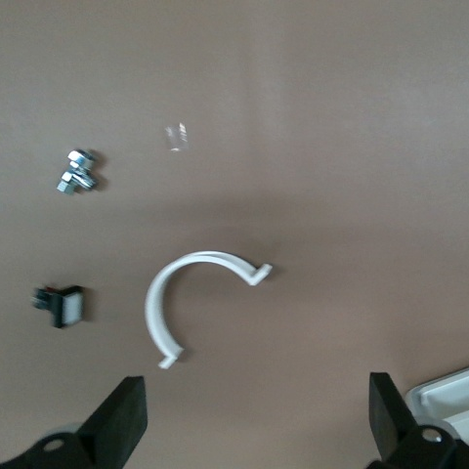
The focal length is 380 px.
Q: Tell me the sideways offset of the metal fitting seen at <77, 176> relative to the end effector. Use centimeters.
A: Left 24.2 centimeters
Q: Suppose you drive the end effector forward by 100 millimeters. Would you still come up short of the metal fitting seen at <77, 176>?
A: Yes
